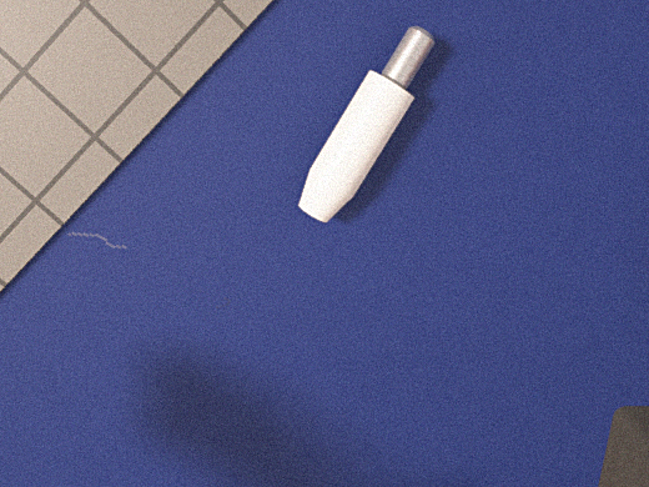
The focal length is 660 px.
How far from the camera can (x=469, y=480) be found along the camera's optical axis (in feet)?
0.48

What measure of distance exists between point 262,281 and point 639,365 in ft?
0.27

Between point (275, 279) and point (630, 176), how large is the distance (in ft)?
0.24

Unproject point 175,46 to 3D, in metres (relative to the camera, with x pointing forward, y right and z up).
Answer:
(0.121, -0.028, 0.036)

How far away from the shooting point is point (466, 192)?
0.13 metres

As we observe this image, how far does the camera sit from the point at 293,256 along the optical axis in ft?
0.44

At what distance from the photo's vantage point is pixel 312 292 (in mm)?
135

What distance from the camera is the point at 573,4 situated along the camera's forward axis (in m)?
0.12

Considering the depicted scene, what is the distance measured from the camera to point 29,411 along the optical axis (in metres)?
0.14

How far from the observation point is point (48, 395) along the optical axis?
0.452 ft

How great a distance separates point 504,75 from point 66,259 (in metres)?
0.09

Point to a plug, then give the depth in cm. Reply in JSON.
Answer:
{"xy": [365, 129], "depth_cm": 11.8}

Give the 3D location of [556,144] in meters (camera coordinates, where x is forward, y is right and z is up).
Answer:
(0.131, 0.046, 0.020)

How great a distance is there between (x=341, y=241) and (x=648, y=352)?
0.231 ft

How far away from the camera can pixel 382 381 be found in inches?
5.55
